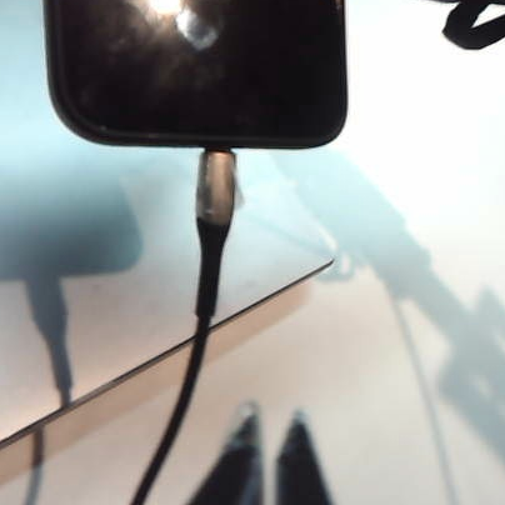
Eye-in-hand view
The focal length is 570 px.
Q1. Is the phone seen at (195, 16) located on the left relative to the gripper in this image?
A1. Yes.

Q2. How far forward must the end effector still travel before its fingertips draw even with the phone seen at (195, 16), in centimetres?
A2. ~8.2 centimetres.

